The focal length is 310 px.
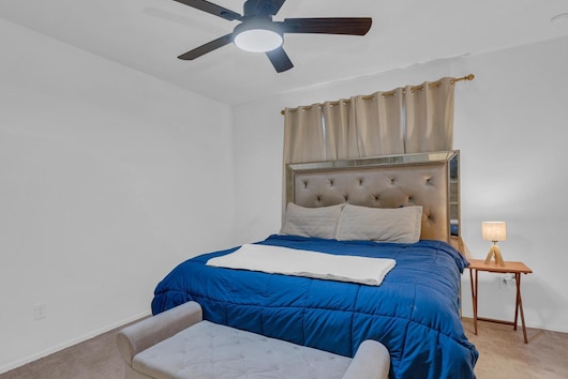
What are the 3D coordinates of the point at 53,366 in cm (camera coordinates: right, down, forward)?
(-161, 124, 205)

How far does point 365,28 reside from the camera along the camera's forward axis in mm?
1734

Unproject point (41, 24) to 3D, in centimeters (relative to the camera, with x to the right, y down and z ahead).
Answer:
(-175, -119, 218)

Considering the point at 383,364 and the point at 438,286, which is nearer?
the point at 383,364

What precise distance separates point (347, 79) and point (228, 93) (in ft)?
4.60

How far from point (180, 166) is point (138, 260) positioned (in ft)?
3.62

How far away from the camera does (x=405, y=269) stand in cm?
167

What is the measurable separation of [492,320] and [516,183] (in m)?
1.23

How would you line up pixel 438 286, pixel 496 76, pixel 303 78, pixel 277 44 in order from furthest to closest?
pixel 303 78
pixel 496 76
pixel 277 44
pixel 438 286

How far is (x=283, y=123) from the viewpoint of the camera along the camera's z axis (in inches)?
150

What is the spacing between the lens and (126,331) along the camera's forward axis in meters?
1.45

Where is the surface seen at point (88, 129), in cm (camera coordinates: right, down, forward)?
(-168, -51, 258)

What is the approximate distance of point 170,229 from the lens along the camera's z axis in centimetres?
328

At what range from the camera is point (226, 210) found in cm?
406

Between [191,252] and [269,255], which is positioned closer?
[269,255]

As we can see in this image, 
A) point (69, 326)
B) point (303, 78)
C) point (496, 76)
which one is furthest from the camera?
point (303, 78)

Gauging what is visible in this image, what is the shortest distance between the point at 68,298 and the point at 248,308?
172 centimetres

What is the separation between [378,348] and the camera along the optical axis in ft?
4.01

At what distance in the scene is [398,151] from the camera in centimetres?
310

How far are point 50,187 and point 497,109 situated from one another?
378 centimetres

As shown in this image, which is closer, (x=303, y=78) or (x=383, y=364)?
(x=383, y=364)

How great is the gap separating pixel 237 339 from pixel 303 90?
2954mm

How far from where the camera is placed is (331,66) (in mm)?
3067
